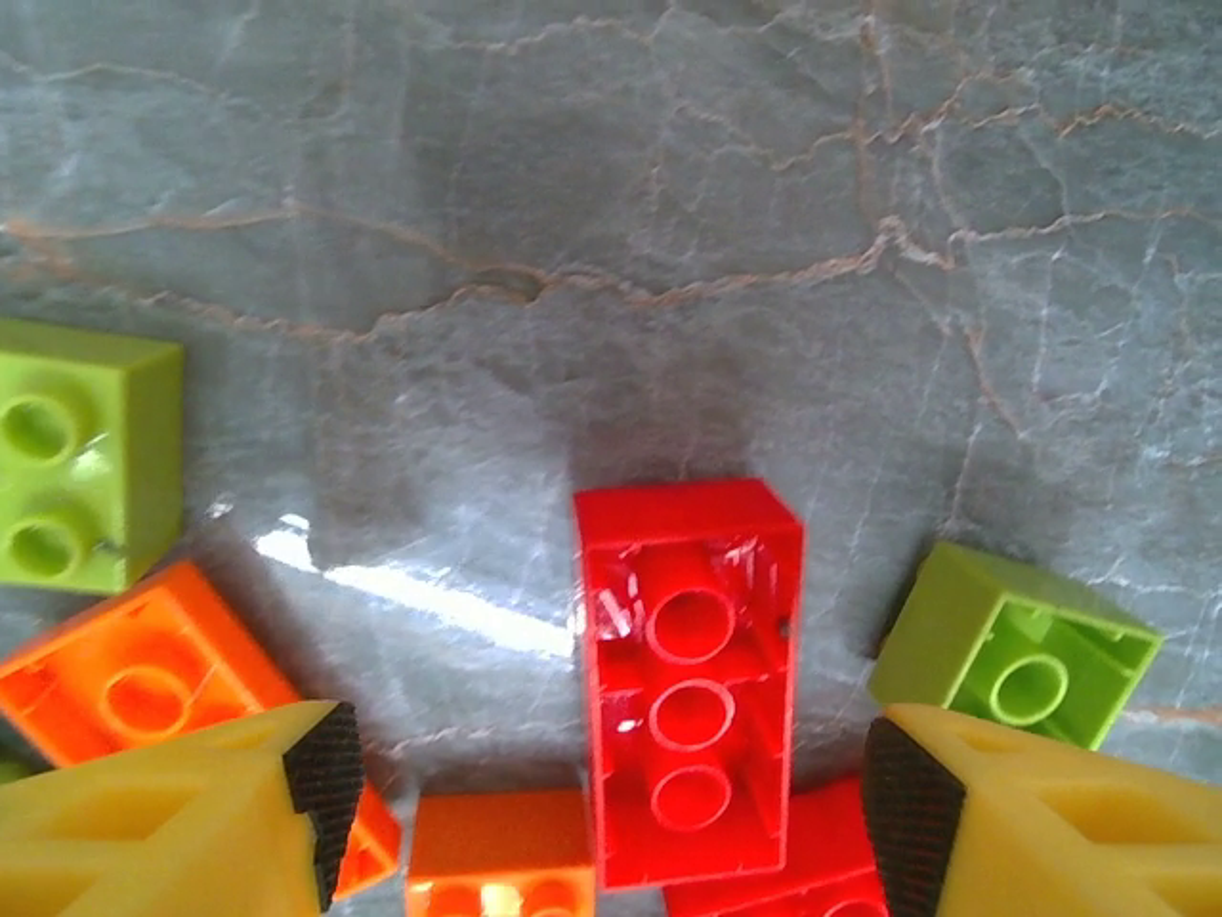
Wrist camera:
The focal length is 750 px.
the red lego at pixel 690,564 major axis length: 6.4 cm
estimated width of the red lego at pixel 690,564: 3.1 cm
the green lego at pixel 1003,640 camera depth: 12.0 cm
